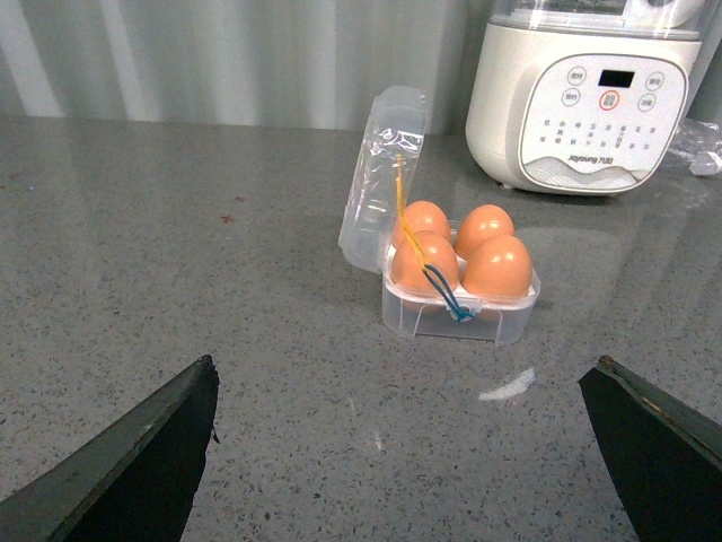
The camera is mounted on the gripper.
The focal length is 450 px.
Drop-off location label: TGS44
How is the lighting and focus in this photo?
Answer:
Evenly lit and mostly sharp
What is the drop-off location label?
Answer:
TGS44
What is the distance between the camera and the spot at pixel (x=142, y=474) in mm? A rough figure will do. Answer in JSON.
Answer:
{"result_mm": 71}
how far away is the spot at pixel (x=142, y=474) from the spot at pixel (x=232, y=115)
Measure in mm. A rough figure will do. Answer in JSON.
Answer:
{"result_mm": 719}
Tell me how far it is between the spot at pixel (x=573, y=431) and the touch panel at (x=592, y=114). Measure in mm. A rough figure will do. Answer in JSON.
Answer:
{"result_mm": 325}
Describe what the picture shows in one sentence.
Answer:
An open clear plastic carton holding four brown eggs sits on a dark speckled surface, with a white kitchen appliance behind it and two black gripper fingers in the foreground.
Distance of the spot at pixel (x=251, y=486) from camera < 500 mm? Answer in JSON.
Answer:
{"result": true}
